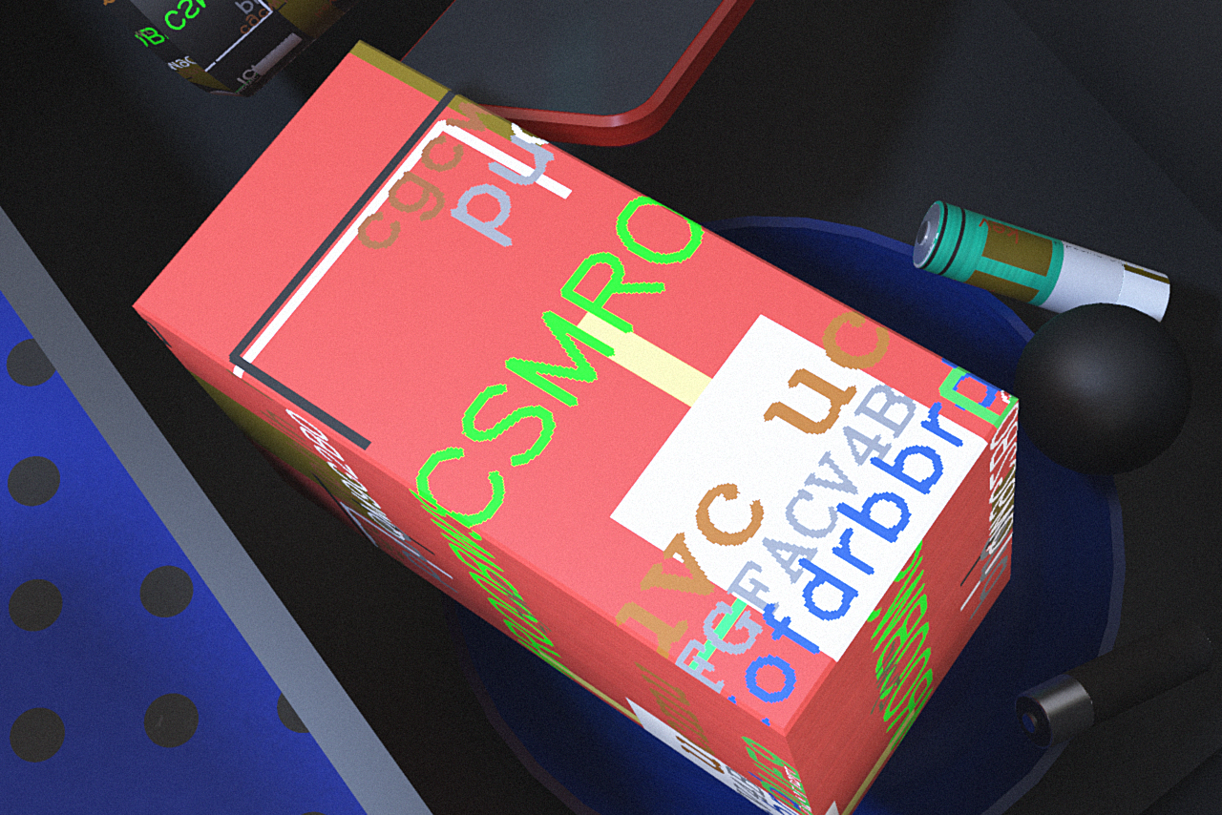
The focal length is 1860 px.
(1) Of the box located at column 603, row 429 and the ball located at column 1103, row 388, is the latter farther from the camera? True or false?
Solution: True.
(2) Check whether the distance from the camera to the battery located at column 1031, row 264 is below 40cm. True or false?
Solution: False.
(3) Between the spot at column 274, row 486 and the spot at column 902, row 490, which is further from where the shot was taken?
Solution: The spot at column 274, row 486.
(4) How far would I have to move to get from the battery located at column 1031, row 264 to the box located at column 603, row 429 in a straight line? (Unit: centimetres) A rough figure will do.
Solution: 20cm.
(5) Estimate the real-world distance between the spot at column 297, row 205 and the spot at column 902, row 490. (Unit: centimetres) A rough figure will do.
Solution: 13cm.
(6) Tell me which of the spot at column 91, row 470 and the spot at column 599, row 466 is more distant from the lens.
Solution: The spot at column 91, row 470.
(7) Compare the depth of the spot at column 297, row 205 and the spot at column 851, row 54; which is closer to the camera?
Solution: The spot at column 297, row 205.
(8) I'd like to know the distance between the spot at column 599, row 466 and the ball located at column 1103, row 388. (Unit: centimetres) A rough figure will do.
Solution: 17cm.
